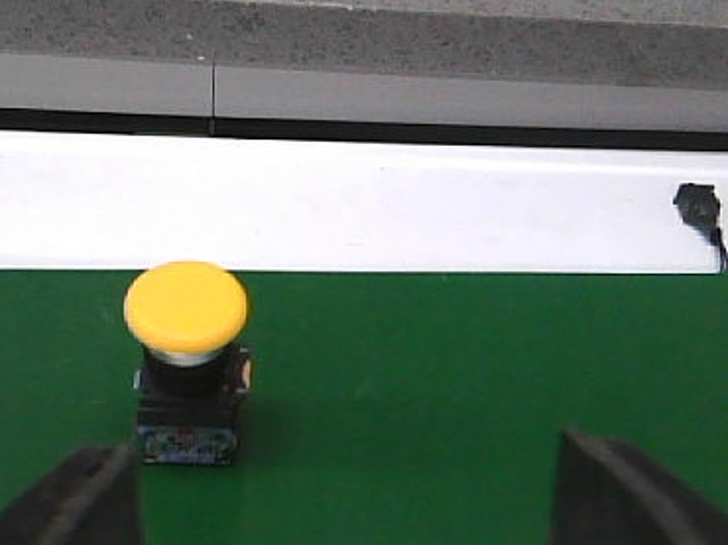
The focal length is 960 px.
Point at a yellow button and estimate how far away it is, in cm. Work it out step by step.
Position in the image: (182, 305)
Opposite edges: (124, 307), (246, 307)
Size in pixels = 246 - 124 = 122 px
Real size: about 3.8 cm
Depth = focal length * real size / size in pixels = 960 * 3.8 / 122 = 29.9 cm
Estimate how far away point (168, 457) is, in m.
0.344
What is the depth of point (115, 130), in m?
0.582
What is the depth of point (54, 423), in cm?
35.6
